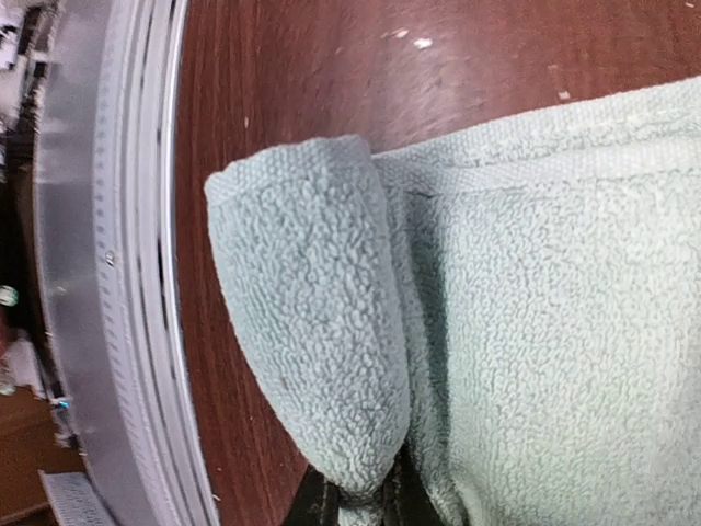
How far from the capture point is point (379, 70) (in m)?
0.091

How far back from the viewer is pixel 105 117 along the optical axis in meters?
0.203

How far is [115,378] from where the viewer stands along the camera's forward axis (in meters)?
0.248

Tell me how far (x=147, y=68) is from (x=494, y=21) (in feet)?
0.610

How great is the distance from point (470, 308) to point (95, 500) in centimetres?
83.1

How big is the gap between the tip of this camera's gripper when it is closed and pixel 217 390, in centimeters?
9.3

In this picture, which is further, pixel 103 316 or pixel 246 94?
pixel 103 316

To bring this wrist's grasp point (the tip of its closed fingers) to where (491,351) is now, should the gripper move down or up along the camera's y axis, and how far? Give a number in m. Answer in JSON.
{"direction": "up", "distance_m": 0.035}

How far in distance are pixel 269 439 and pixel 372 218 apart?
0.115 metres

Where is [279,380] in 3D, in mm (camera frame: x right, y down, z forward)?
(-15, 24, 71)

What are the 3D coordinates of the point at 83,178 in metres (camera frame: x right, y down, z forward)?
(-0.223, -0.068, 0.242)

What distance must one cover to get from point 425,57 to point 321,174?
4.6cm

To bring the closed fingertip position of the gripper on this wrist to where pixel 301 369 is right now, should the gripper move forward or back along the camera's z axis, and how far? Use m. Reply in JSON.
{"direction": "back", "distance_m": 0.023}

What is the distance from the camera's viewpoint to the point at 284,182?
6.7 centimetres

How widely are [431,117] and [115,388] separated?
0.310 m

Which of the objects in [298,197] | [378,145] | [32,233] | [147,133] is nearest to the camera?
[298,197]

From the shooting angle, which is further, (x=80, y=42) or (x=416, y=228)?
(x=80, y=42)

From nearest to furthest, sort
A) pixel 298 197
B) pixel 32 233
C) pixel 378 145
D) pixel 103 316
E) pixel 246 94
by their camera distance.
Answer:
pixel 298 197, pixel 378 145, pixel 246 94, pixel 103 316, pixel 32 233

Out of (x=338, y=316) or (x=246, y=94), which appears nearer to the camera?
(x=338, y=316)

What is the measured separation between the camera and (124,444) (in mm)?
277

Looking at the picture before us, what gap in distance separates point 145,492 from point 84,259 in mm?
232

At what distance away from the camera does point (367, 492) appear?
0.228 ft

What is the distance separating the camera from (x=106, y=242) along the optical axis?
214 mm

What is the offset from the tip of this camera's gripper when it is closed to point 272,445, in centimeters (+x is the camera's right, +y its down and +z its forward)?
(-3.6, 2.2, 4.6)

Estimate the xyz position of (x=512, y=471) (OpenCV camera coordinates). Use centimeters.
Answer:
(3.7, 4.9, 7.2)

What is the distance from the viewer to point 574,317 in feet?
0.212

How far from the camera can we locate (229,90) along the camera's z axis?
0.417 ft
